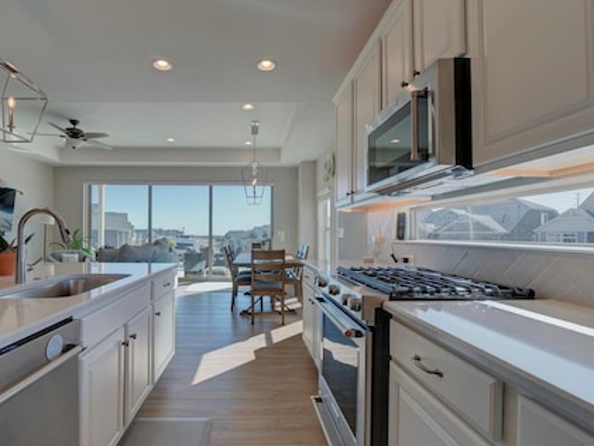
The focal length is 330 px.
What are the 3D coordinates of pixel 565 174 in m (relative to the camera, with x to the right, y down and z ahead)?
(0.99, -0.18, 1.39)

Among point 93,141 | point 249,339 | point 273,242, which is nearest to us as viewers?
point 249,339

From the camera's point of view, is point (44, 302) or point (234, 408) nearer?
point (44, 302)

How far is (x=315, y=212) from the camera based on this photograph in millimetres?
6689

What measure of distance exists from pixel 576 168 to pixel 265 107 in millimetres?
3612

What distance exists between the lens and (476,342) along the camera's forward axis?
2.78 ft

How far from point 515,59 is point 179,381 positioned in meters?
2.74

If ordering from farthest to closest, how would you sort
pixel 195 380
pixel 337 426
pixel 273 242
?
pixel 273 242 > pixel 195 380 > pixel 337 426

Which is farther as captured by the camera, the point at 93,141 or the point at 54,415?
the point at 93,141

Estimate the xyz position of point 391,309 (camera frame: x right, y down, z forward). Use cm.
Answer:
(33, 32, 124)

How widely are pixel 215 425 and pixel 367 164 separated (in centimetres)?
184

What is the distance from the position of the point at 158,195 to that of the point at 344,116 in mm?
5960

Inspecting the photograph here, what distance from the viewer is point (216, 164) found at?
22.5 feet

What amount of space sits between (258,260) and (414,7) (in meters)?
3.28

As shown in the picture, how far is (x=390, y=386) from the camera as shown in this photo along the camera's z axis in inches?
50.8

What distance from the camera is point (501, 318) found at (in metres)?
1.09

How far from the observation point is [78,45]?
6.86 feet

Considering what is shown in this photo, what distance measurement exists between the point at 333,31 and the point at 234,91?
1.10 metres

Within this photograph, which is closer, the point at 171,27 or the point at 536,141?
the point at 536,141

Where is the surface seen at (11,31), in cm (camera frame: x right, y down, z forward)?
(-185, -124, 190)

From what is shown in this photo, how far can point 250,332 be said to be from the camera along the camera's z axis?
384cm

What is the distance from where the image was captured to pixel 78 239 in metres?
6.34

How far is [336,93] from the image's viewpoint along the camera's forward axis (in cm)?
277
